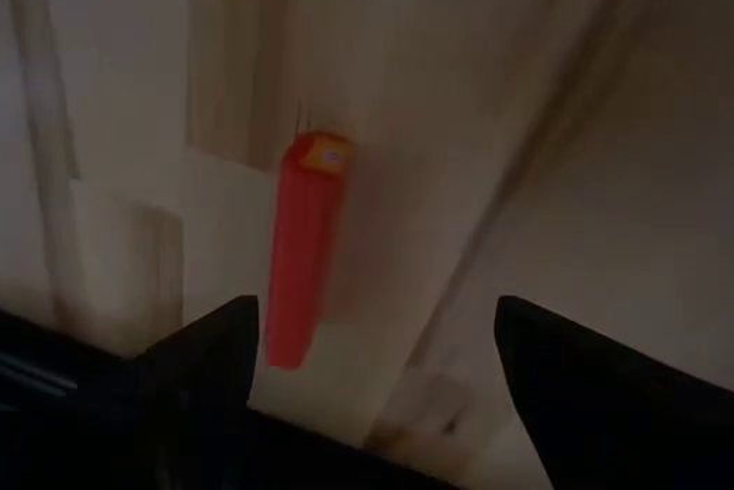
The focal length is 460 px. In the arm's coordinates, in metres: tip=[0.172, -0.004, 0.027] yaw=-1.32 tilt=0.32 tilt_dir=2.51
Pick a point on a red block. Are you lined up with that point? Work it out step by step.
Red block: pixel (304, 251)
Where the gripper would land: (401, 248)
Gap right in the image ≈ -0.023 m
Gap up in the image ≈ 0.009 m
Image right, in the arm's axes = (cos(yaw), sin(yaw)) = (cos(-1.32), sin(-1.32)) = (0.248, -0.969)
Image up, in the arm's axes = (-sin(yaw), cos(yaw)) = (0.969, 0.248)
Move = gap right * image right + gap up * image up = -0.023 * (0.248, -0.969) + 0.009 * (0.969, 0.248) = (0.003, 0.025) m
Goal = tip + move = (0.172, -0.004) + (0.003, 0.025) = (0.175, 0.021) m
Distance to move = sqrt(0.003^2 + 0.025^2) = 0.025 m
Lined up (within 0.02 m)? 0.025 >= 0.02, so no
